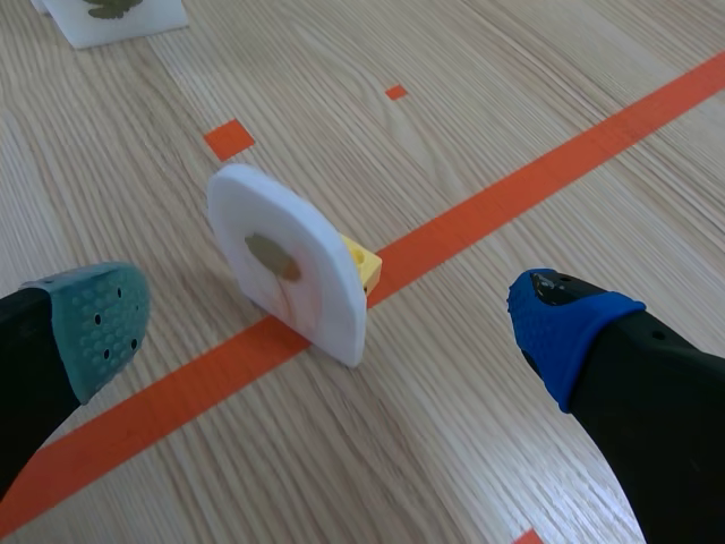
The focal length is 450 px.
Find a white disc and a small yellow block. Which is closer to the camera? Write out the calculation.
White disc: pixel (321, 303), depth ≈ 13.4 cm
Small yellow block: pixel (368, 263), depth ≈ 16.9 cm
Comparison: 13.4 < 16.9
Answer: white disc
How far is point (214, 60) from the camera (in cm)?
24.3
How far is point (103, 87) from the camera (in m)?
0.231
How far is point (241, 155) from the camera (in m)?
0.214
